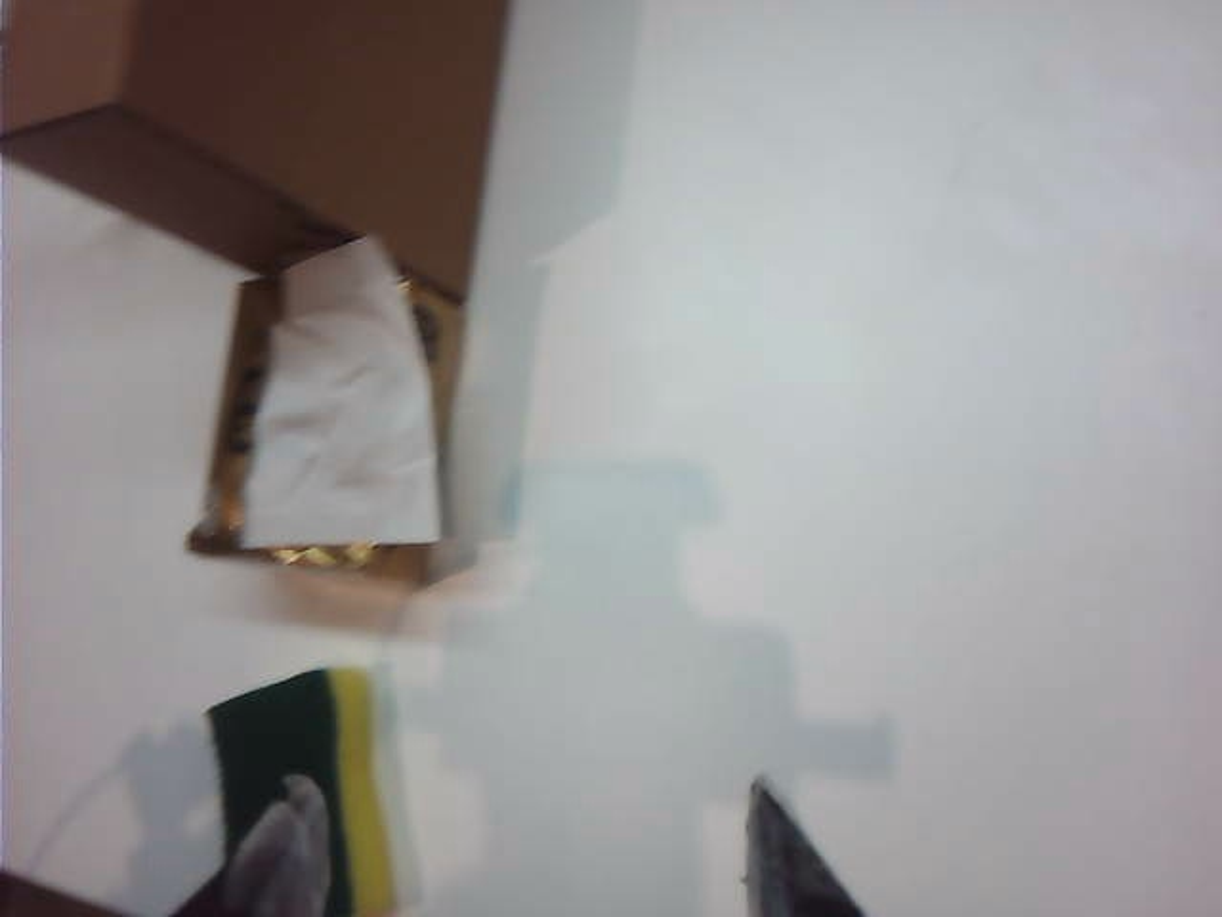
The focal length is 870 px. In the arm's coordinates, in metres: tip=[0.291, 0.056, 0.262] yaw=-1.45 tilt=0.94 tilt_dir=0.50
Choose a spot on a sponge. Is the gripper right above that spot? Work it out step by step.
Sponge: at (308, 725)
Spot straight below the gripper: (907, 755)
Error right in the picture ≈ -0.247 m
Error up in the picture ≈ 0.004 m
Picture right, in the arm's axes = (cos(yaw), sin(yaw)) = (cos(-1.45), sin(-1.45)) = (0.121, -0.993)
Picture up, in the arm's axes = (-sin(yaw), cos(yaw)) = (0.993, 0.121)
Move = error right × picture right + error up × picture up = -0.247 × (0.121, -0.993) + 0.004 × (0.993, 0.121) = (-0.026, 0.246) m
Target = tip + move = (0.291, 0.056) + (-0.026, 0.246) = (0.265, 0.302) m
Length of the move = √((-0.026)² + 0.246²) = 0.247 m
Lined up (within 0.02 m)? 0.247 ≥ 0.02, so no
